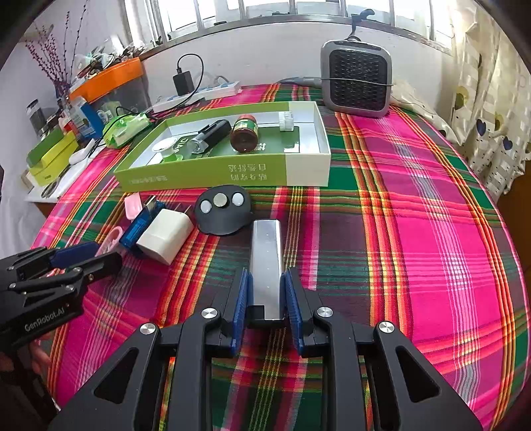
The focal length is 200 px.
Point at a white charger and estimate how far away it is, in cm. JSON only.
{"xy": [166, 234], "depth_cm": 14.1}
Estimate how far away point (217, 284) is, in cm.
13.2
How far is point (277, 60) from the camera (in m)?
0.438
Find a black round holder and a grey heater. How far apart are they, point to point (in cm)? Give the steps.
Black round holder: at (225, 217), depth ≈ 15.3 cm
Grey heater: at (356, 72), depth ≈ 22.5 cm
Offset in the image plane ≈ 28.3 cm
Depth offset = 22.5 - 15.3 = 7.2 cm
Distance = √(offset in the image plane² + depth offset²) = √(28.3² + 7.2²) = 29.2 cm
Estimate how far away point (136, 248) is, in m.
0.144
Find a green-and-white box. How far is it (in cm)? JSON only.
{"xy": [275, 163], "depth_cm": 16.6}
